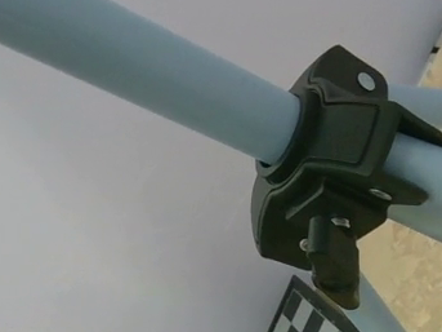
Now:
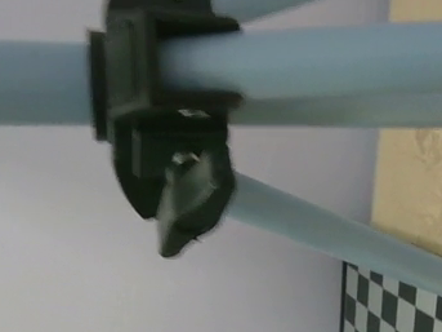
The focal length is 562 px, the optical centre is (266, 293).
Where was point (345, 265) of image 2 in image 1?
[282, 311]
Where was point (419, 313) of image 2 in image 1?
out of view
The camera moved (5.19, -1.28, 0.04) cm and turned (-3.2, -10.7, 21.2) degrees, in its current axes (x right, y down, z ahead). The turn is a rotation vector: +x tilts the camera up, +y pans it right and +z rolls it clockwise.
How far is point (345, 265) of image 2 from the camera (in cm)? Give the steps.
Same point in image 1: (282, 311)
Lens distortion: small
Without the rotation = (282, 311) rotated by (3.2, 10.7, -21.2) degrees = (386, 254)
Shift in x = 386 − 345 = 41 px
Pixels from centre = 386 − 266 = 120 px
Depth = (focal length × move right − pixels from centre × move ahead) / shift = (562 × 5.19 − 120 × 0.04) / 41 = (2916.78 − 4.8) / 41 = 2911.98 / 41 = 71.0 cm
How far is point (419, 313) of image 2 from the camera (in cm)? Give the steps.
Same point in image 1: out of view, so can't triangulate
Depth by eye ≈ 54.7 cm
